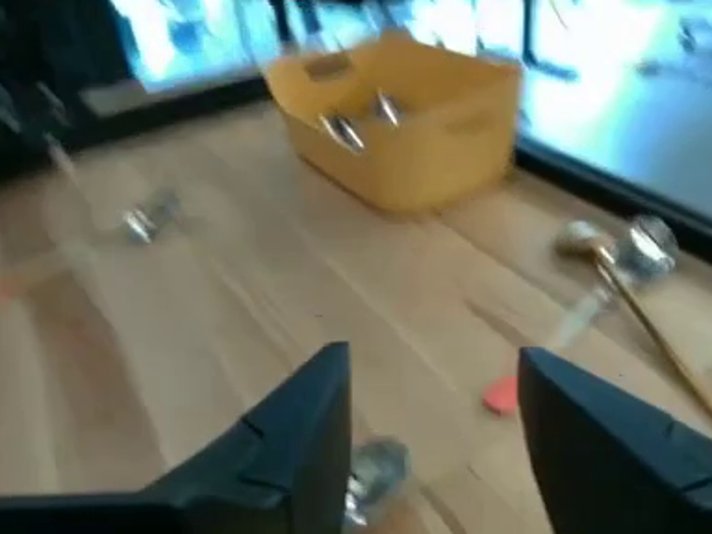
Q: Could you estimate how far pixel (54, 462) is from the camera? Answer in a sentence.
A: Pixel (54, 462) sits 29.5cm from the camera.
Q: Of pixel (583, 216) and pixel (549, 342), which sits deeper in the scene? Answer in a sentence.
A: Of the two, pixel (583, 216) and pixel (549, 342), the farther is pixel (583, 216).
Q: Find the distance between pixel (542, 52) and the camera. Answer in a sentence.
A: The z-distance from the camera to pixel (542, 52) is 326.3cm.
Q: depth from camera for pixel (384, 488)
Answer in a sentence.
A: In camera coordinates, pixel (384, 488) has a depth of 24.8cm.
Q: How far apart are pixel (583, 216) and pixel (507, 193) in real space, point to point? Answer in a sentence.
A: Pixel (583, 216) and pixel (507, 193) are 6.1cm apart.
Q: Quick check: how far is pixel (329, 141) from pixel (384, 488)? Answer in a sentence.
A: Pixel (329, 141) and pixel (384, 488) are 27.6cm apart.
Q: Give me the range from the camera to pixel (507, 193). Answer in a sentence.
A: Pixel (507, 193) lies at roughly 45.1cm from the camera.
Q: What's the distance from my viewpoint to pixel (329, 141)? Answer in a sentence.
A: The z-distance from the camera to pixel (329, 141) is 45.0cm.
